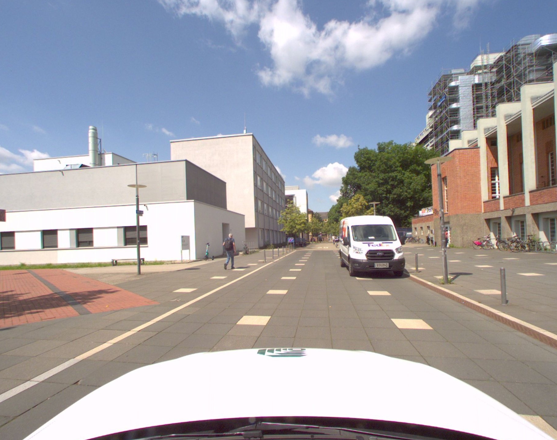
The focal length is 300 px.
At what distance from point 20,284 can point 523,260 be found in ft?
71.8

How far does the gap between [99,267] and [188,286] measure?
548 inches

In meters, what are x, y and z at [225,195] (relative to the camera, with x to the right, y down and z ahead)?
(-6.15, -2.79, 34.66)

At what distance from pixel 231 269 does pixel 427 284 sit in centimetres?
884

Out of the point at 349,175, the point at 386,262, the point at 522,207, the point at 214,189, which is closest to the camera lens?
the point at 386,262

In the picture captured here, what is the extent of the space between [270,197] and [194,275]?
42.9 metres

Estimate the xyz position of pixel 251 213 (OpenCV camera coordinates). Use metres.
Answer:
(-3.83, -0.79, 41.09)

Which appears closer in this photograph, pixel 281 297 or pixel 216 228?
pixel 281 297

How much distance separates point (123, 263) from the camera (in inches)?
868

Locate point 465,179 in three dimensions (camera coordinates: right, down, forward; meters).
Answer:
(16.90, -3.52, 27.18)

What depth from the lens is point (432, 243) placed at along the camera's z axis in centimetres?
3614

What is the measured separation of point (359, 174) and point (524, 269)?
5246cm

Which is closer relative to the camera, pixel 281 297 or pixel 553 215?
pixel 281 297

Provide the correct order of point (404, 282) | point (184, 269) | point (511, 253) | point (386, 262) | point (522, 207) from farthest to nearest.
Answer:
point (522, 207) > point (511, 253) > point (184, 269) > point (386, 262) > point (404, 282)

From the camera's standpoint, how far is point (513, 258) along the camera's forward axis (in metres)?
15.2

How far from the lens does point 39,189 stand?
26.5 metres

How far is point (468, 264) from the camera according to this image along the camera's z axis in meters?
13.8

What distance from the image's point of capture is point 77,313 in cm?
597

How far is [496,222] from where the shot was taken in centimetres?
2607

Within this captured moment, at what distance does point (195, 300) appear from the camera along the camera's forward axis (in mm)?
7179

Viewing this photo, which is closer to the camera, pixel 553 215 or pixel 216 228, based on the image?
pixel 553 215

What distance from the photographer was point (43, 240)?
24.1 meters

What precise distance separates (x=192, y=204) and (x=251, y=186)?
64.4ft
